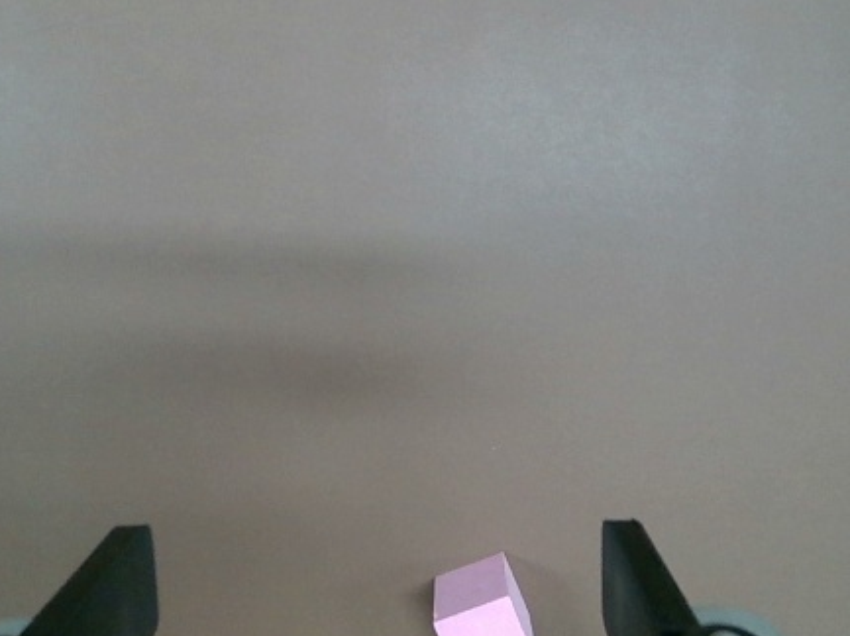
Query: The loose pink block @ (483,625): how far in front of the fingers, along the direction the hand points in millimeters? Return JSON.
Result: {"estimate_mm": 355}
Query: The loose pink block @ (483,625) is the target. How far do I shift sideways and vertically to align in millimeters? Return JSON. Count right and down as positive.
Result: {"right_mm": 53, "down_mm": 252}
